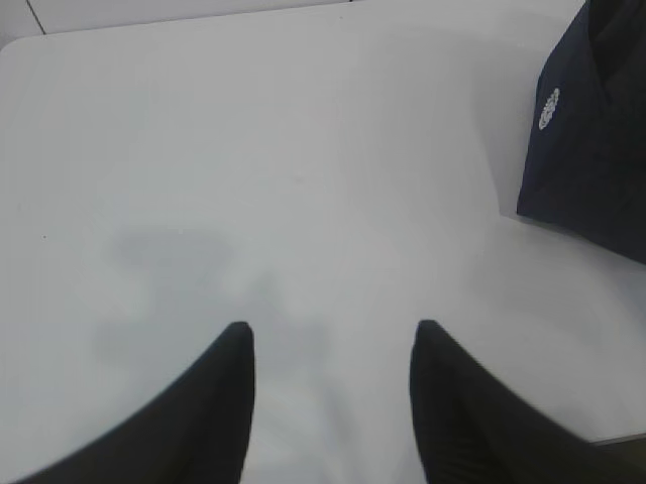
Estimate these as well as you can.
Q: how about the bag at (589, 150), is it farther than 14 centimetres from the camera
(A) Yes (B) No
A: (A)
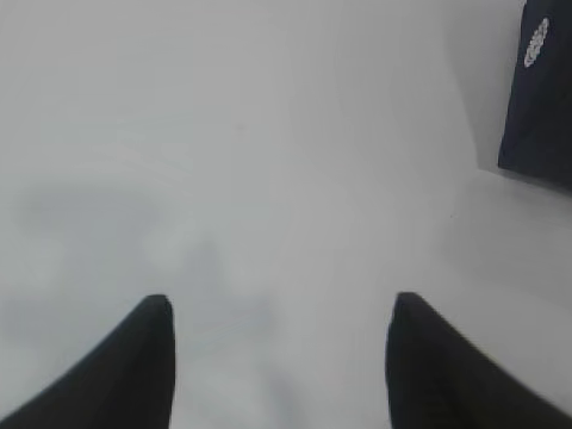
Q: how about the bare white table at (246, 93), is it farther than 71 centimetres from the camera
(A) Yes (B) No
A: (B)
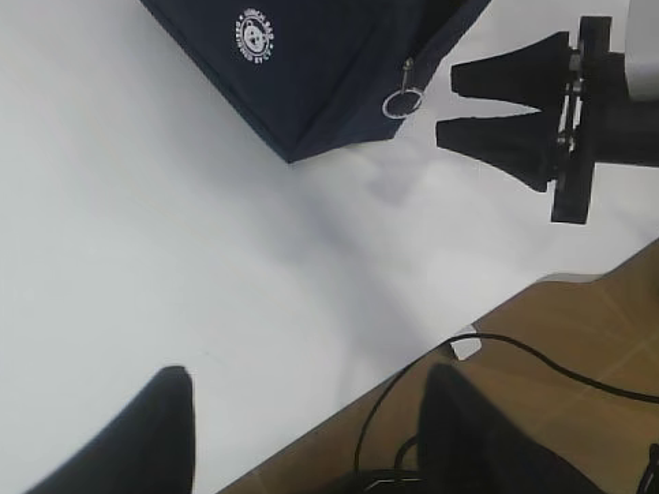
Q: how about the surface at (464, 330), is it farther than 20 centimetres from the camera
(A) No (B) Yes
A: (B)
